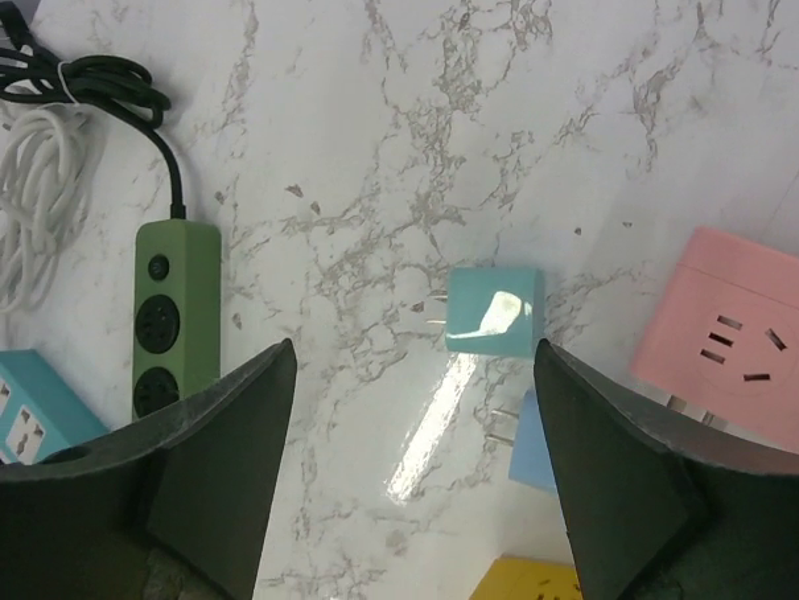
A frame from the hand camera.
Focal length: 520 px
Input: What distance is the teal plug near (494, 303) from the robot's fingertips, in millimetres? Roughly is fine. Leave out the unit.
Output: 97
